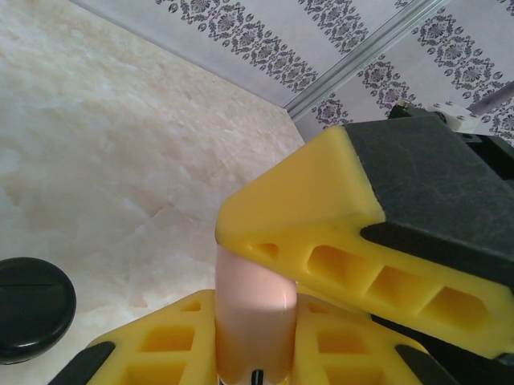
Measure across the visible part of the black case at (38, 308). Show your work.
Real size ≈ 4.6 cm
Endpoints: (38, 259), (38, 355)
Apparent size = 355 - 259 = 96 px
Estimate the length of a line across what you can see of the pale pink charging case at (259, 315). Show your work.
Real size ≈ 1.9 cm
Endpoints: (215, 314), (295, 316)
Apparent size = √((295 - 215)² + (316 - 314)²) = 80 px
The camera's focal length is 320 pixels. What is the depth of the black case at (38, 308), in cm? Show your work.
Distance from the camera = focal length · real size / apparent size = 320 · 4.6 / 96 = 15.3 cm
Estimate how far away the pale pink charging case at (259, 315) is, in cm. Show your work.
Distance from the camera = focal length · real size / apparent size = 320 · 1.9 / 80 = 7.6 cm
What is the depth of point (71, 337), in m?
0.171
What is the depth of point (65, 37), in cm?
29.8
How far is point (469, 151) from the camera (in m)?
0.072
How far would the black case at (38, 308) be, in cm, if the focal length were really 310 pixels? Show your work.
Distance from the camera = focal length · real size / apparent size = 310 · 4.6 / 96 = 14.9 cm
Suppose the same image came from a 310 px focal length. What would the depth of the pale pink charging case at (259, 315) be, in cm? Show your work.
Distance from the camera = focal length · real size / apparent size = 310 · 1.9 / 80 = 7.4 cm
